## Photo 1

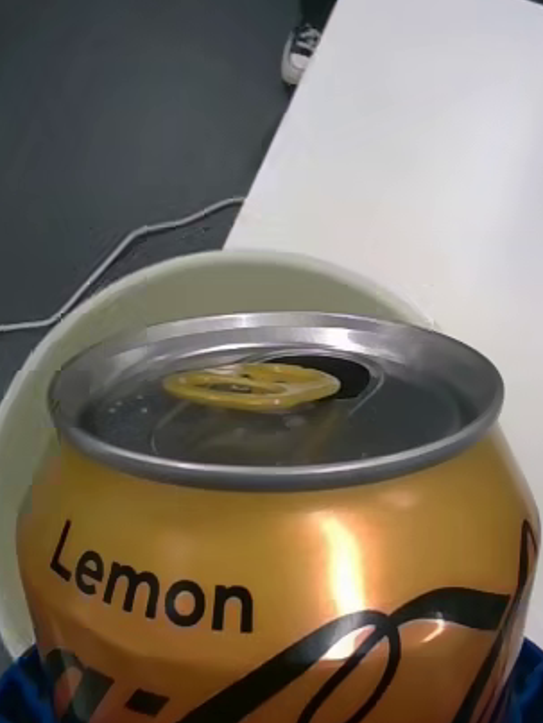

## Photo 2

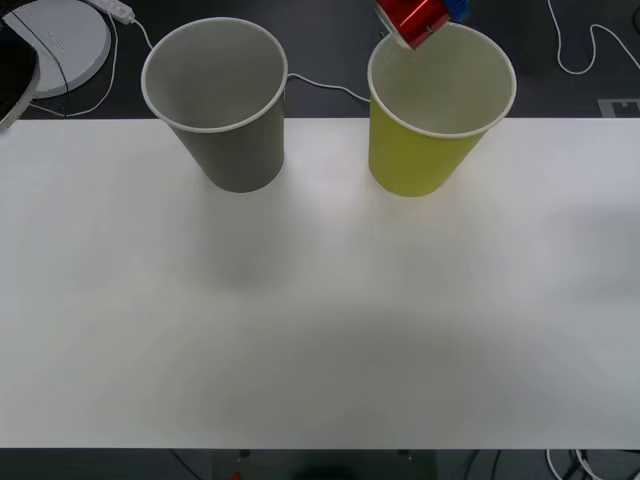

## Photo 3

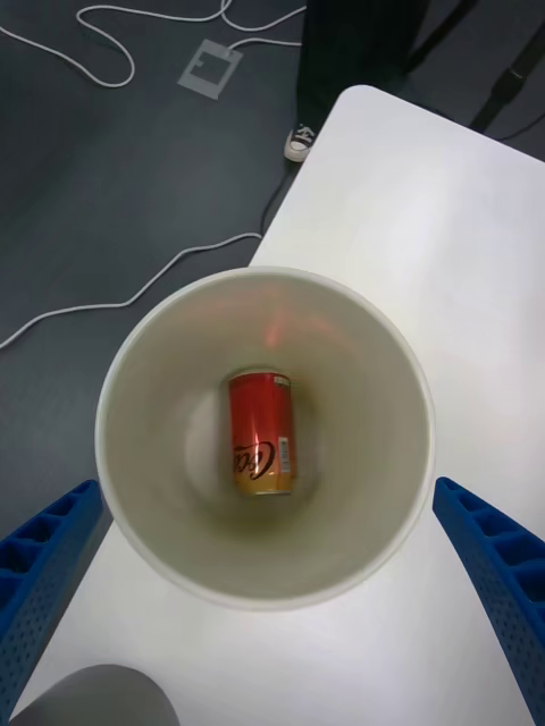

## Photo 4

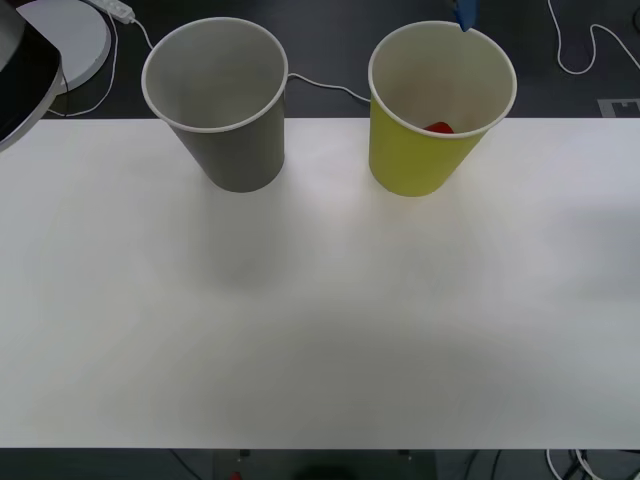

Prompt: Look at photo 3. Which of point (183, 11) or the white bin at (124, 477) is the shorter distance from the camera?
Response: the white bin at (124, 477)

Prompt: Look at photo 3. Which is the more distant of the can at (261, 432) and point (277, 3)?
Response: point (277, 3)

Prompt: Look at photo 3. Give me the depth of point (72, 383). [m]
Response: 1.26 m

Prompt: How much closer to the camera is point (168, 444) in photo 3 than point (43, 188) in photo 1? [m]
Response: 1.05 m

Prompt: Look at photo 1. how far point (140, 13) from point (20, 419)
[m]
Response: 1.56 m

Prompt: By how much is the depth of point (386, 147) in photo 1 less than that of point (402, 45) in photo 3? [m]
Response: 0.81 m

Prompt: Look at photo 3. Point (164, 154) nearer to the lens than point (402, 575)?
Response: no

